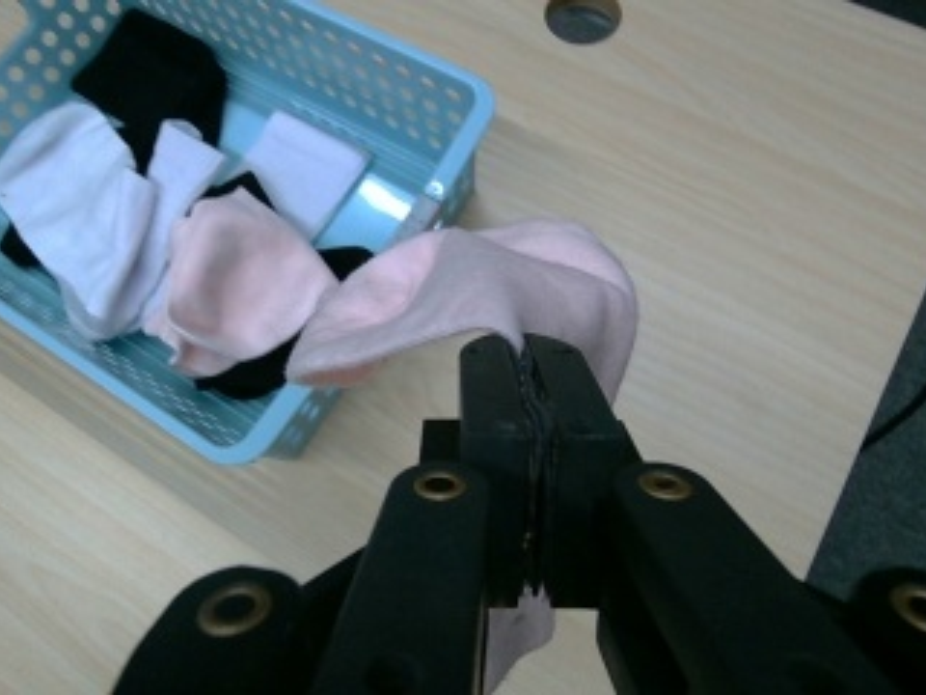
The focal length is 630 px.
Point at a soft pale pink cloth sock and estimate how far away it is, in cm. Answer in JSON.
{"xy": [250, 276], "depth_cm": 32.8}
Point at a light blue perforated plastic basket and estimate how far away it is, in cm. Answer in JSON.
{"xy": [313, 65], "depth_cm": 35.9}
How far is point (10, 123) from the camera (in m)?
0.382
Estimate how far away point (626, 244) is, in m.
0.359
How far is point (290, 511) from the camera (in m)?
0.326
